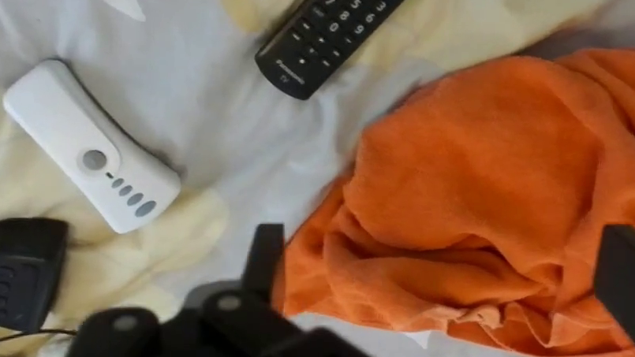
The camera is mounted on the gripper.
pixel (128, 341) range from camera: 102 mm.
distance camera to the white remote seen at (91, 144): 401 mm.
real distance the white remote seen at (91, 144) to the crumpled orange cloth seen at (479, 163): 271 mm.
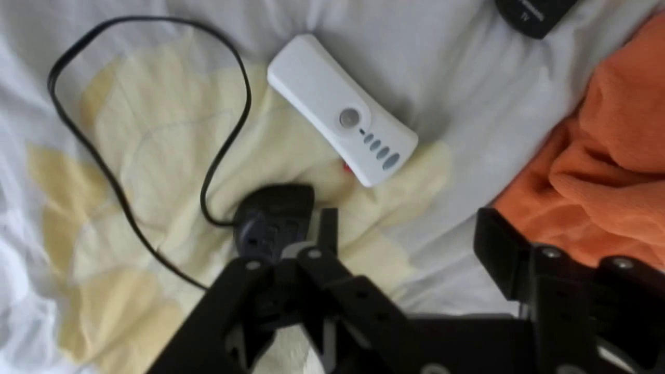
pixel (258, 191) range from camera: 334 mm.
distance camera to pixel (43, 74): 274 mm.
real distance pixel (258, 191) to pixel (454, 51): 196 mm.
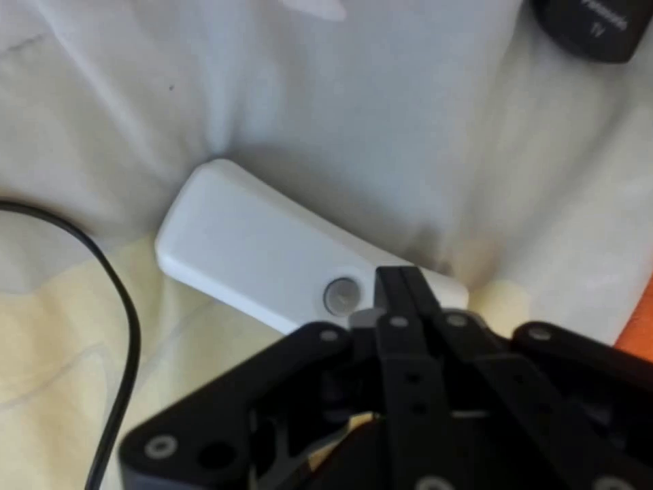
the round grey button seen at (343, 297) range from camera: 186 mm.
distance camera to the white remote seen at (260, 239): 177 mm.
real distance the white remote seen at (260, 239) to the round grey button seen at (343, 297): 38 mm.
